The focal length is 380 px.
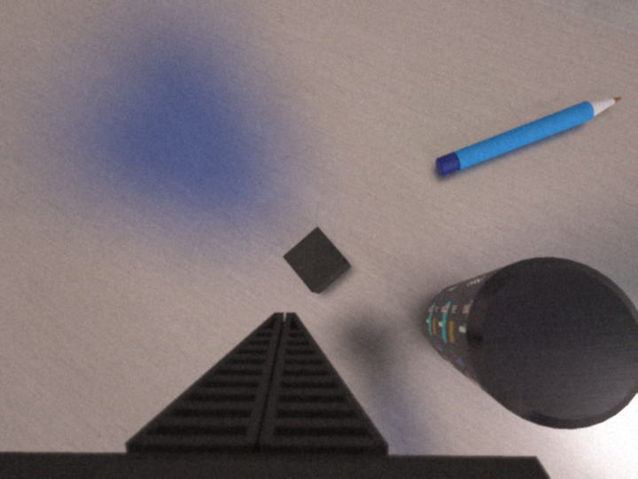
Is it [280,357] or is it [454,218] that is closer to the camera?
[280,357]

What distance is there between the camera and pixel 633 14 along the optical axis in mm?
520

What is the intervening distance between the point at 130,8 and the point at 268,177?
210 mm

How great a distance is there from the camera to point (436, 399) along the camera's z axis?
24.2cm

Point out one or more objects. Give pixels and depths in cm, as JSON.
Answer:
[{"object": "cube", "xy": [316, 261], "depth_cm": 24.0}, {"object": "marker", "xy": [521, 136], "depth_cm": 25.0}, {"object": "can", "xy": [541, 340], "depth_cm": 11.8}]

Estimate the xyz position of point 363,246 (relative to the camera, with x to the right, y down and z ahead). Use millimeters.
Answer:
(31, 5, 267)

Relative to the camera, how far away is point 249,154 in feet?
0.964

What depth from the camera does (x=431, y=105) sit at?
0.278m

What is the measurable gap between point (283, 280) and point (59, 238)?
190 mm

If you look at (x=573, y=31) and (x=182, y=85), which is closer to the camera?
(x=573, y=31)

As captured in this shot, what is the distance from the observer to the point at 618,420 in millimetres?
224

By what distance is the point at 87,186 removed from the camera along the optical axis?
312 millimetres

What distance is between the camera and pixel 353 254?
26.7cm

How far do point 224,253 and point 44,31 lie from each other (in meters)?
0.279

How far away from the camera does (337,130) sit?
0.938 ft

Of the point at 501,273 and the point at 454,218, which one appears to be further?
the point at 454,218

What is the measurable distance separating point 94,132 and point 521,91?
33.6 centimetres

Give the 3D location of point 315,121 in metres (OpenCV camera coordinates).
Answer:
(-0.002, -0.090, 0.290)
